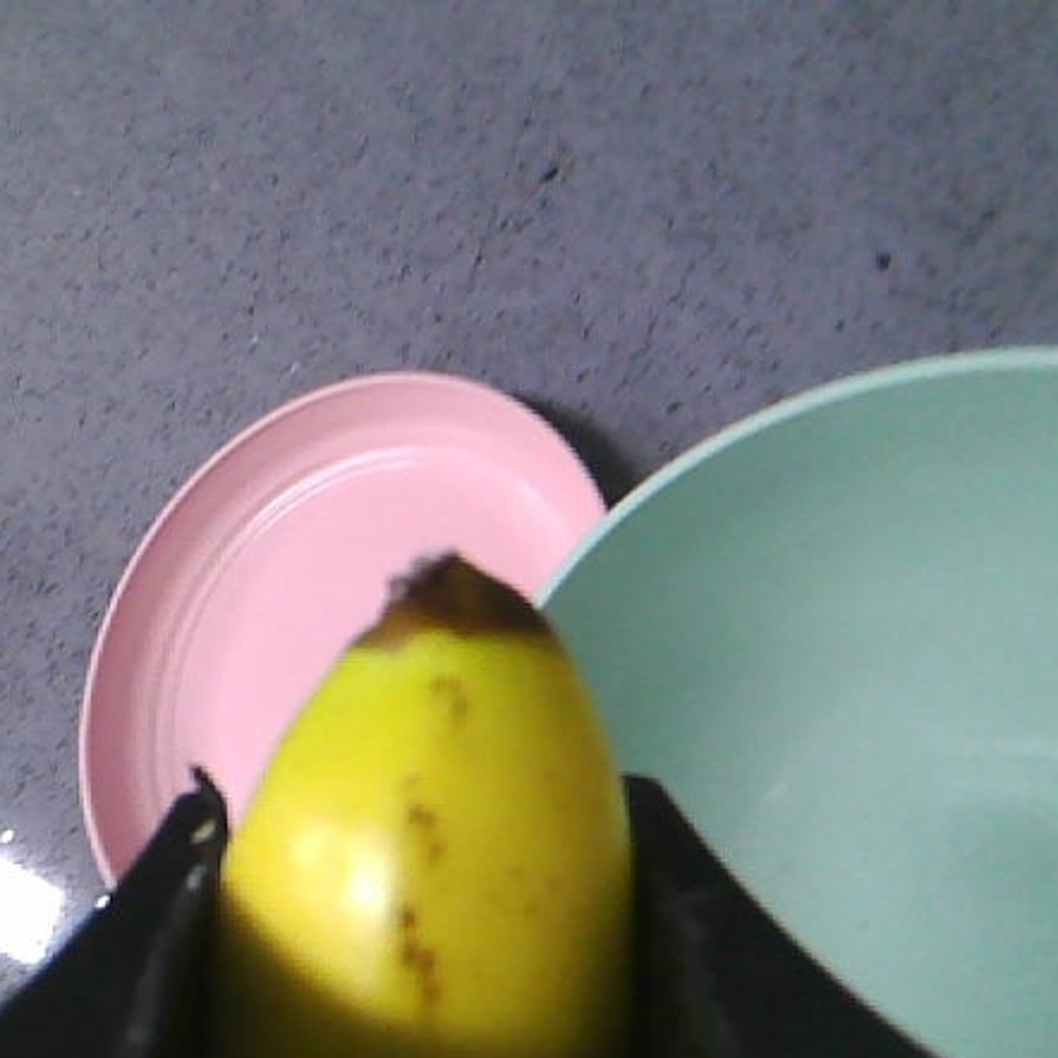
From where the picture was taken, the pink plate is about 427 millimeters away.
